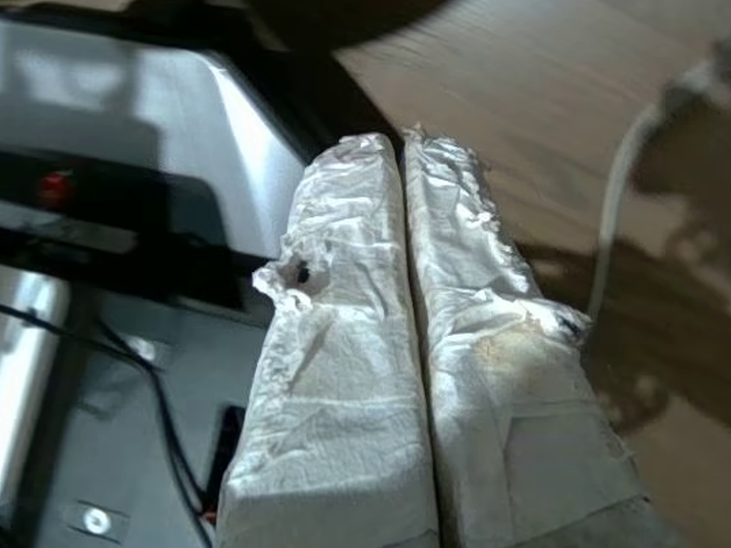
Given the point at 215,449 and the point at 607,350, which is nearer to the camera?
the point at 215,449

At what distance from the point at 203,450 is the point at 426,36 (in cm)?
48.7

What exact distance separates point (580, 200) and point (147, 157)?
0.419 metres

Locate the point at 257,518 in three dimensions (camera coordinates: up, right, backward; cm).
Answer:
(-2.1, -0.9, -7.5)

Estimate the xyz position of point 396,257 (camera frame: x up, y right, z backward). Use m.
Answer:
(0.002, 0.003, -0.099)

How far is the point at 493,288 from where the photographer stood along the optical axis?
3.80 inches

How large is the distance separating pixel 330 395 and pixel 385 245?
22mm

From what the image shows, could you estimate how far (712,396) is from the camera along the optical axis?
0.900 metres

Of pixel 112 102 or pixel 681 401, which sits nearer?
pixel 112 102

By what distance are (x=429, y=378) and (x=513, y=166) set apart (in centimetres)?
77.8

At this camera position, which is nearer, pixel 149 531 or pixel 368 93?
pixel 149 531

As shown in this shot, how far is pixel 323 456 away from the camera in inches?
3.13

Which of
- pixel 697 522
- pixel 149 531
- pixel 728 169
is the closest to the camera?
pixel 149 531

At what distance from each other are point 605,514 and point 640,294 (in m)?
0.831

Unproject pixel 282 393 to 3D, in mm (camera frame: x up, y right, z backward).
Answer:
(-11, -8, -85)

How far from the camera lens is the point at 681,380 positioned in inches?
35.53

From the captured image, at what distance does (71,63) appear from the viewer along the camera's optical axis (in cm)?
62.0

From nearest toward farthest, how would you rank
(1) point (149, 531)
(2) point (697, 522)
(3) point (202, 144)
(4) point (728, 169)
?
(1) point (149, 531) < (3) point (202, 144) < (4) point (728, 169) < (2) point (697, 522)

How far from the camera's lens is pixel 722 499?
952 millimetres

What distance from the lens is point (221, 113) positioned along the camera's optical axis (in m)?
0.600

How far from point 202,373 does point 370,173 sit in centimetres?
38.4

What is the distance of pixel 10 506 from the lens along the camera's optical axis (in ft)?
1.595

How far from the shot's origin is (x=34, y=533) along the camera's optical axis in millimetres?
483
